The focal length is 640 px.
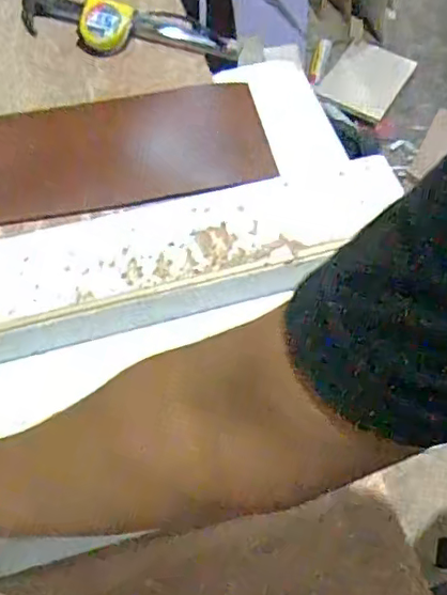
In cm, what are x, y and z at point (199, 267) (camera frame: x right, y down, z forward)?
(-2.6, -3.2, 68.4)

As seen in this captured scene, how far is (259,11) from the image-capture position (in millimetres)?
1243

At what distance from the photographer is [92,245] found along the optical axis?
684 mm

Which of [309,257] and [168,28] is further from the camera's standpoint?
[168,28]

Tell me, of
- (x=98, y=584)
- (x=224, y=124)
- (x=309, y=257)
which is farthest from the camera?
(x=224, y=124)

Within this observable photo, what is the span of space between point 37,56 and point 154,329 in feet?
1.529

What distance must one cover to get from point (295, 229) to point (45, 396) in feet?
1.072

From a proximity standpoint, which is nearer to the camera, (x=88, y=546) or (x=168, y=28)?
(x=88, y=546)

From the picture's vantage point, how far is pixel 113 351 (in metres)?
0.640

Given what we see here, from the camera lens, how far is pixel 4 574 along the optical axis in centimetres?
52.8

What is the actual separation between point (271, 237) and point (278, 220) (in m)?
0.028

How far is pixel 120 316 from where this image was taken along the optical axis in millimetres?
656

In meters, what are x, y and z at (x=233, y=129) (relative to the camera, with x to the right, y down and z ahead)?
(0.013, -0.219, 0.845)

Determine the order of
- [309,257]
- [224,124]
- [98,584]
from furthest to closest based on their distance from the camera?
1. [224,124]
2. [309,257]
3. [98,584]

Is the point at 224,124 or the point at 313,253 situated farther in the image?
the point at 224,124

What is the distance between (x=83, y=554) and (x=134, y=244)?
1.048 feet

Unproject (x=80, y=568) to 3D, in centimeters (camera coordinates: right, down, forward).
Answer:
(-12.3, 23.3, 53.1)

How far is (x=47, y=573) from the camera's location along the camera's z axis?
52.9cm

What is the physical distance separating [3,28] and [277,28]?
604mm

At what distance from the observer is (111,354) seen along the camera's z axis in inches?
25.18

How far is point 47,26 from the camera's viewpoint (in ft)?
2.977

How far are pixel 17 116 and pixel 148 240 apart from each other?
0.900 feet

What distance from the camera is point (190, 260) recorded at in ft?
2.243
